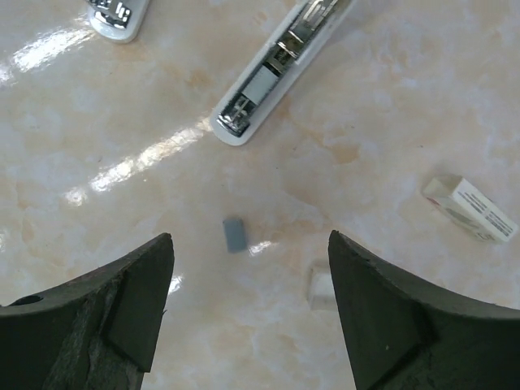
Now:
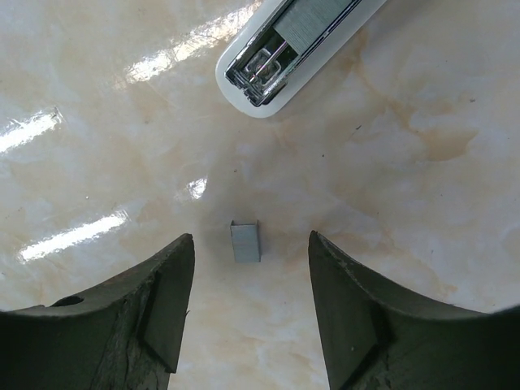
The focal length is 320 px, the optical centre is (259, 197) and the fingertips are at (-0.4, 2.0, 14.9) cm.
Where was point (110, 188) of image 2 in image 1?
[134, 210]
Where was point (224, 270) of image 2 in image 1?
[220, 263]
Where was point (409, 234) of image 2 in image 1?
[340, 215]
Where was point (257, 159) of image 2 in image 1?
[236, 176]
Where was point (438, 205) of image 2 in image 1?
[351, 191]
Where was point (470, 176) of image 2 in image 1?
[364, 171]
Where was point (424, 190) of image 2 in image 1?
[341, 183]
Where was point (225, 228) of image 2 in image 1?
[218, 227]
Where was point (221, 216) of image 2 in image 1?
[215, 218]
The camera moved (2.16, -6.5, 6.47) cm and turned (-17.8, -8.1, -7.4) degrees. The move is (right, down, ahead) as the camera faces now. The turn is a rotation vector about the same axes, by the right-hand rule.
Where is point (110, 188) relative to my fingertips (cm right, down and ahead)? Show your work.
Match in image 1: (134, 210)
Lens distortion: small
With the camera's turn undone = (134, 210) rotated by (17.8, 8.1, 7.4) degrees = (186, 97)
Parallax in y = 97 - 188 = -91 px
Pixels from centre = 97 - 197 = -100 px
Depth = (focal length · move down - pixels from centre · move ahead) / parallax = (320 · (-6.5) - (-100) · 6.47) / (-91) = (-2080 - (-647)) / (-91) = -1433 / (-91) = 15.7 cm
Right of the camera = (x - centre x) · depth / focal length = (110 - 259) · 15.7 / 320 = -7.3 cm
Down from the camera = (y - centre y) · depth / focal length = (188 - 197) · 15.7 / 320 = -0.4 cm
From the fingertips = (right, down, depth) - fingertips = (-7.3, -0.4, 15.7) - (-0.4, 2.0, 14.9) = (-6.9, -2.4, 0.8) cm
Would closing now pinch that exact spot? no
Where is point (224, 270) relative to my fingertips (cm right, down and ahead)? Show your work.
Match in image 1: (220, 263)
Lens distortion: small
With the camera's turn undone = (220, 263) rotated by (17.8, 8.1, 7.4) degrees = (264, 160)
Parallax in y = 160 - 270 = -110 px
Pixels from centre = 160 - 197 = -37 px
Depth = (focal length · move down - pixels from centre · move ahead) / parallax = (320 · (-6.5) - (-37) · 6.47) / (-110) = (-2080 - (-239.39)) / (-110) = -1840.61 / (-110) = 16.7 cm
Right of the camera = (x - centre x) · depth / focal length = (224 - 259) · 16.7 / 320 = -1.8 cm
Down from the camera = (y - centre y) · depth / focal length = (270 - 197) · 16.7 / 320 = 3.8 cm
From the fingertips = (right, down, depth) - fingertips = (-1.8, 3.8, 16.7) - (-0.4, 2.0, 14.9) = (-1.4, 1.8, 1.8) cm
Would closing now pinch that exact spot? no
